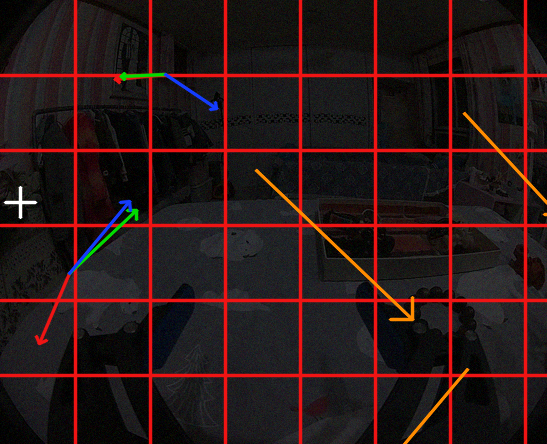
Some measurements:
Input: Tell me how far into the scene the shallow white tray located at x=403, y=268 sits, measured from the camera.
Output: About 0.23 meters
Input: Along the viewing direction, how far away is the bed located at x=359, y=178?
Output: About 1.47 meters
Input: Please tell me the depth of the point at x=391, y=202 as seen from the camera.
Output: About 0.43 meters
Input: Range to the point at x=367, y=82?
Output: About 2.70 meters
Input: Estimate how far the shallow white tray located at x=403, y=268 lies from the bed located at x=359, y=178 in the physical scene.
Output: About 1.39 meters
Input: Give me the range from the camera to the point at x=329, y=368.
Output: About 0.14 meters
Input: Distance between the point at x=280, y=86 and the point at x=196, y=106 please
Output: About 1.48 meters
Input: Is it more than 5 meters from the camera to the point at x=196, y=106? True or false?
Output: False
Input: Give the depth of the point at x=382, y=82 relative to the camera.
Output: About 2.79 meters
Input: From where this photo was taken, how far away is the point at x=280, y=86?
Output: About 2.90 meters
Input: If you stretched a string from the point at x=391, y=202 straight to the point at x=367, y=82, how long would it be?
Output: About 3.50 meters
